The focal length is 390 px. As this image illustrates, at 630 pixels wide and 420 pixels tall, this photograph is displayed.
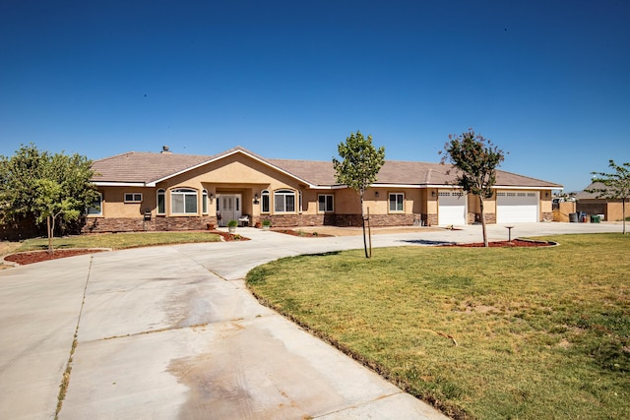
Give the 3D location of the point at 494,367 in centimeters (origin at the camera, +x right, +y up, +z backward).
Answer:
(196, -172, -426)

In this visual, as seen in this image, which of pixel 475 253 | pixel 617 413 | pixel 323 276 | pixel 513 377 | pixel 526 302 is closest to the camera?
pixel 617 413

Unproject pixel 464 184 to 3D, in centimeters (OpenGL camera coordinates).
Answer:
(605, 104, -1586)

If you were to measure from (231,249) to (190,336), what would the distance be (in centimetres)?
1046

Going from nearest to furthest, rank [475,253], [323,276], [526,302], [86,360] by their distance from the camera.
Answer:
[86,360], [526,302], [323,276], [475,253]

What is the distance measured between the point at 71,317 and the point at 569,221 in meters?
40.1

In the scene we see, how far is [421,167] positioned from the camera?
34969 mm

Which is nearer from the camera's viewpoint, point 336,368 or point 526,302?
point 336,368

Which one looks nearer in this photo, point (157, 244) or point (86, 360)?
point (86, 360)

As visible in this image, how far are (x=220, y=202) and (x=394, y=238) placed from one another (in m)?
14.3

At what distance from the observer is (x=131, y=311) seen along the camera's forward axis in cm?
710

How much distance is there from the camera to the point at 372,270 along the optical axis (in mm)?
10078

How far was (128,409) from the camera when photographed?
12.1ft

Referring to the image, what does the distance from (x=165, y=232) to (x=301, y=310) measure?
1877cm

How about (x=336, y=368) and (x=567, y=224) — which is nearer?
(x=336, y=368)

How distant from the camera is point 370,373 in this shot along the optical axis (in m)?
4.34

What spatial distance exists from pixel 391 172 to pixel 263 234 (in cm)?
1325

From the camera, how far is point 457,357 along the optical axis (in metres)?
4.54

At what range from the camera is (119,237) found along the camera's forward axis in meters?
20.3

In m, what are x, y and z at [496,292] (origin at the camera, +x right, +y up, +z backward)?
(3.37, -1.53, -7.25)

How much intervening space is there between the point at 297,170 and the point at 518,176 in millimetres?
20219

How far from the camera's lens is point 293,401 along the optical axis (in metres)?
3.76

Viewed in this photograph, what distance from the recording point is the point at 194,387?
13.5ft
